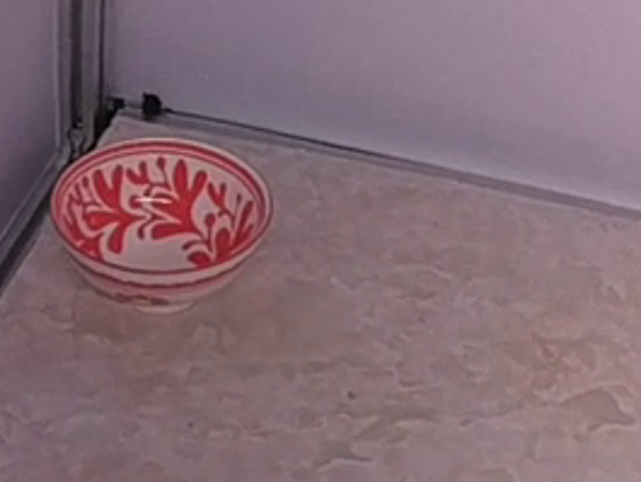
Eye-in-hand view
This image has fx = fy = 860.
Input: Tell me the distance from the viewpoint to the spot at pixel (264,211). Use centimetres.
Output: Depth: 43.7 cm.
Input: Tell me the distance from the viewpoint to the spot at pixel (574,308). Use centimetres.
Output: Depth: 50.2 cm.
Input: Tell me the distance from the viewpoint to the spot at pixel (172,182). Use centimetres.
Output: Depth: 48.1 cm.
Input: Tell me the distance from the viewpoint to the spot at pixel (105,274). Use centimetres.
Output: Depth: 40.3 cm.
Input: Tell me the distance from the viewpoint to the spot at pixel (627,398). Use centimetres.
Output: Depth: 44.7 cm.
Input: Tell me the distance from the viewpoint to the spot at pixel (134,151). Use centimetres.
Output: Depth: 47.0 cm.
